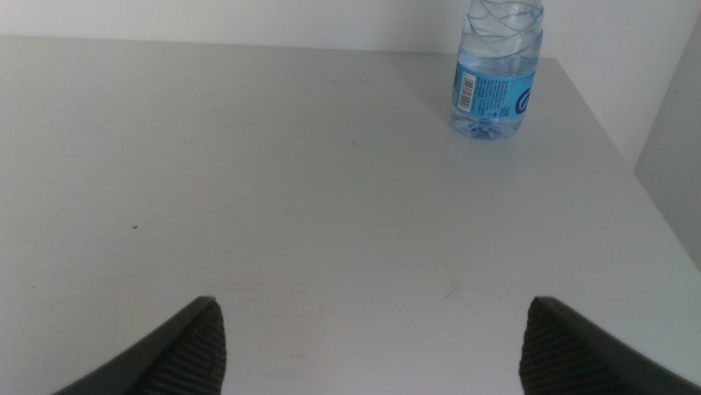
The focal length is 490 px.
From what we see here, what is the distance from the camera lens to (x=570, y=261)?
327mm

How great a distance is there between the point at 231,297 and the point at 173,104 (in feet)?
0.87

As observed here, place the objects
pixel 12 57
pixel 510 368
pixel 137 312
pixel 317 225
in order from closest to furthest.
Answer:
1. pixel 510 368
2. pixel 137 312
3. pixel 317 225
4. pixel 12 57

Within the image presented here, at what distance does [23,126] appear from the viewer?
1.467 feet

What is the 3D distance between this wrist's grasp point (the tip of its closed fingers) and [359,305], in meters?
0.18

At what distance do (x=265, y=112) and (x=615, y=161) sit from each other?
0.32 m

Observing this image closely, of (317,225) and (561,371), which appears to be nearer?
(561,371)

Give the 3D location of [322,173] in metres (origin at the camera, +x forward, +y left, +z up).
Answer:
(0.404, 0.022, 0.018)

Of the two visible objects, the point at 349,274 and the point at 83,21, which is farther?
the point at 83,21

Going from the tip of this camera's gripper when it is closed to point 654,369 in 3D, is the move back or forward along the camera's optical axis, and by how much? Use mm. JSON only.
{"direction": "back", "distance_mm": 35}

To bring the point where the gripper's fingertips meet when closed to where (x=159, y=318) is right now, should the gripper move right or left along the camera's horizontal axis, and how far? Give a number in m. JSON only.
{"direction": "left", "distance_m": 0.116}

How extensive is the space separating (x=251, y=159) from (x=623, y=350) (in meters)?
0.36

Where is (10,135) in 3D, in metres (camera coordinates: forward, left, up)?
(0.434, 0.297, 0.053)

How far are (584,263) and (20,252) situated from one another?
368 mm

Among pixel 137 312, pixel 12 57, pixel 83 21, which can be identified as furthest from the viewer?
pixel 83 21

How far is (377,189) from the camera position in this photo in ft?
1.27

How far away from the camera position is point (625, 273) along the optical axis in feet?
1.04

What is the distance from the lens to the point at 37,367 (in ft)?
0.85

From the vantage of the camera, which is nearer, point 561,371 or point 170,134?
point 561,371

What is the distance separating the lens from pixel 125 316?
11.24 inches

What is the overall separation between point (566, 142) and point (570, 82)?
139 millimetres

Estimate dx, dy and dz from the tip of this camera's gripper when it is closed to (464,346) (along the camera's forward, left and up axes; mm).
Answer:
(154, -56, -50)

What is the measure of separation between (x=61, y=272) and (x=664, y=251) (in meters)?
0.39

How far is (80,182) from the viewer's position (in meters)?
0.39

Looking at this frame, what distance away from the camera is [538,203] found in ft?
1.24

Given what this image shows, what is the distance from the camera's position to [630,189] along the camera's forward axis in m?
0.39

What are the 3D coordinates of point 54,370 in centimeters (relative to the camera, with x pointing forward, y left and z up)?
(25.7, 15.3, -9.0)
